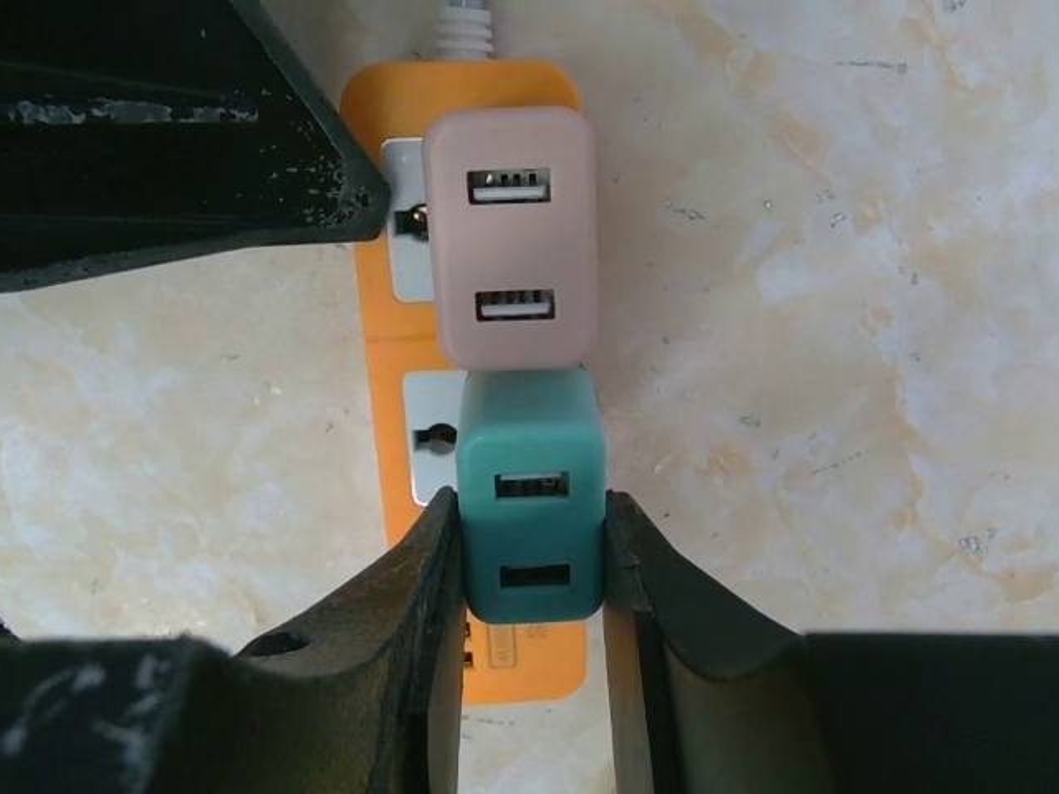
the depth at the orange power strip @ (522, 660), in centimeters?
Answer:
approximately 18.8 centimeters
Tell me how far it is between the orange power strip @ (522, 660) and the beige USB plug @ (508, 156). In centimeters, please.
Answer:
approximately 13.4 centimeters
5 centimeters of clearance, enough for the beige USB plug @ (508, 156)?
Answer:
yes
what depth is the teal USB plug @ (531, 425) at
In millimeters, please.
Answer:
approximately 117 millimeters
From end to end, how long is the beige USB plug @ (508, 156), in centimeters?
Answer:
approximately 3.8 centimeters
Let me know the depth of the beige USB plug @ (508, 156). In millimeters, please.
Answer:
approximately 103 millimeters
